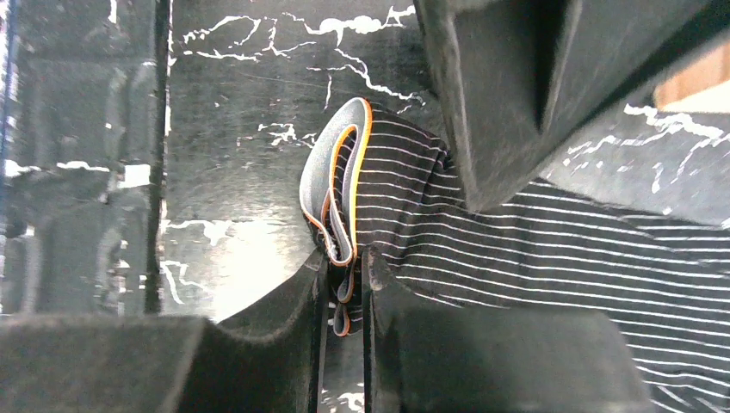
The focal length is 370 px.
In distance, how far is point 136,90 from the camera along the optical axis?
0.169 metres

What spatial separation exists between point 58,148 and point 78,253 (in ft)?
0.157

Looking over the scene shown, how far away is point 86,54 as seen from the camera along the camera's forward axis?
0.554 feet

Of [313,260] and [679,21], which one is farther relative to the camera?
[313,260]

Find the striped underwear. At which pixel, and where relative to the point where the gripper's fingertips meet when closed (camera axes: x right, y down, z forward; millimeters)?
[534,249], offset (83, 0, 17)

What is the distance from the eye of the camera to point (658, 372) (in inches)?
6.62

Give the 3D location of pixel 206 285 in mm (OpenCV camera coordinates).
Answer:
(-70, 33, 162)

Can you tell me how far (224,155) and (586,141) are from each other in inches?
6.76

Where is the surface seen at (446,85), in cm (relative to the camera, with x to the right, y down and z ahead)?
(1.7, -2.6, 7.8)

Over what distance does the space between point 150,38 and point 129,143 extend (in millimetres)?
50

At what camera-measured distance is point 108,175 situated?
16.5 centimetres

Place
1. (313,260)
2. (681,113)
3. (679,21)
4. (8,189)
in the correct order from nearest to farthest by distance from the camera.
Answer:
(679,21), (313,260), (8,189), (681,113)

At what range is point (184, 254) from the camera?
0.163 m

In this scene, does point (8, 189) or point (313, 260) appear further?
point (8, 189)

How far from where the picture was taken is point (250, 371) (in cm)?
4.9

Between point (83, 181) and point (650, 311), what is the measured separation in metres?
0.264

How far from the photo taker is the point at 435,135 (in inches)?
6.86

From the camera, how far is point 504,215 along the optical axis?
0.168m
